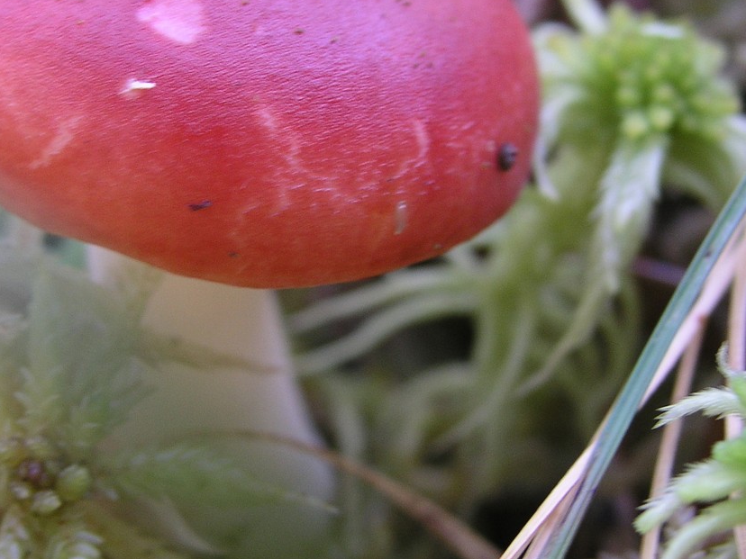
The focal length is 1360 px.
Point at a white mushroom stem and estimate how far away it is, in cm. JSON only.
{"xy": [222, 384], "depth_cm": 10.1}
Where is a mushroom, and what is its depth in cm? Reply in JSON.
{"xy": [212, 82], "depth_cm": 7.5}
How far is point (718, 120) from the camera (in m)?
0.102
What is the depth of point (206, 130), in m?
0.075
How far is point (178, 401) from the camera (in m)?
0.101
